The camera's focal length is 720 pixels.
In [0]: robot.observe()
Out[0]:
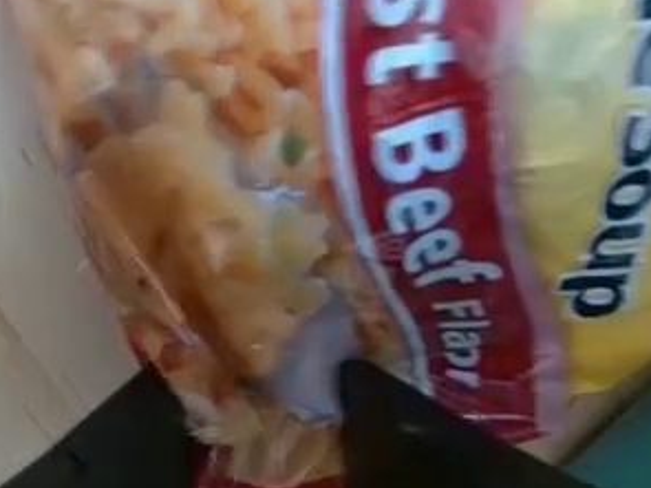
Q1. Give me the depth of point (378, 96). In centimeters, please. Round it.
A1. Approximately 8 centimetres.

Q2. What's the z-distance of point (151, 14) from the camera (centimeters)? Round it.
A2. Estimated at 8 centimetres.

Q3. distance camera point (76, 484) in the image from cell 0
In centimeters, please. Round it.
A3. The depth is 6 centimetres.

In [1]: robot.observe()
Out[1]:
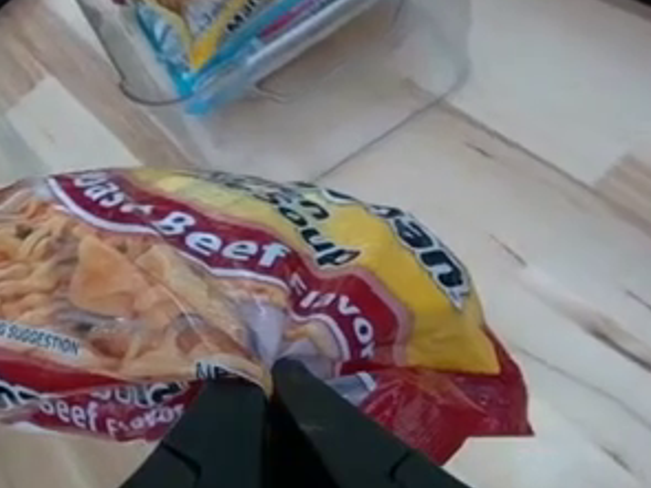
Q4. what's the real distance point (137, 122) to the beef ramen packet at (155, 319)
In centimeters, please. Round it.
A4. My estimate is 36 centimetres.

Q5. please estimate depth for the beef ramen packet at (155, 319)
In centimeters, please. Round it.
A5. Depth: 11 centimetres.

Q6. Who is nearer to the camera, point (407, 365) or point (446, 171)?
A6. The nearer one is point (407, 365).

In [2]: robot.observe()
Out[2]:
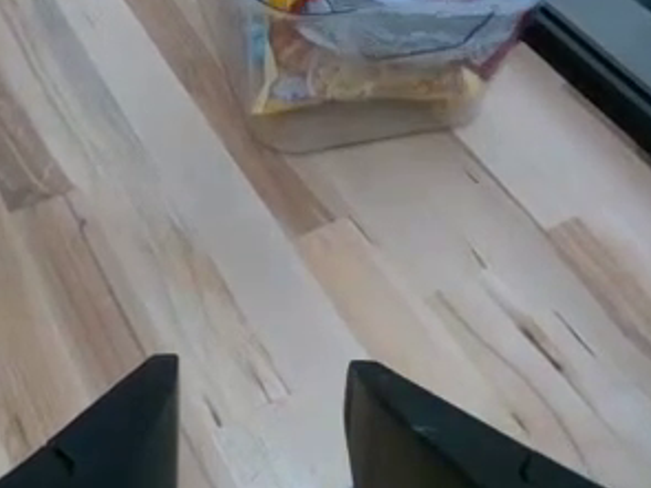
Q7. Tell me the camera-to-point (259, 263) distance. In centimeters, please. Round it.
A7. It's roughly 38 centimetres from the lens.

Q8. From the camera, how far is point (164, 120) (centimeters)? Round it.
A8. It's about 43 centimetres away.

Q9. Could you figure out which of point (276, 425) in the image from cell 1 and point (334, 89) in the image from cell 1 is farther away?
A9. Point (334, 89) in the image from cell 1 is further.

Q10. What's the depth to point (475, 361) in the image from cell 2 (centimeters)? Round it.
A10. Around 37 centimetres.

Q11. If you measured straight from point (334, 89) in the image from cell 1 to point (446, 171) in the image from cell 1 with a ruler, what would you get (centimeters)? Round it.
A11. Roughly 7 centimetres.

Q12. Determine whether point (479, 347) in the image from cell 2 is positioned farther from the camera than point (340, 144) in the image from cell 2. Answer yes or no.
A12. No.

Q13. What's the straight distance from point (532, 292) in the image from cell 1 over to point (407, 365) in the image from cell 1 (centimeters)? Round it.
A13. Around 21 centimetres.

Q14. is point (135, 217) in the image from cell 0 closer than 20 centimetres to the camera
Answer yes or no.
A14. Yes.

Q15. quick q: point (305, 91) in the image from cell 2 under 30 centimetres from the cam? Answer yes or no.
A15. No.

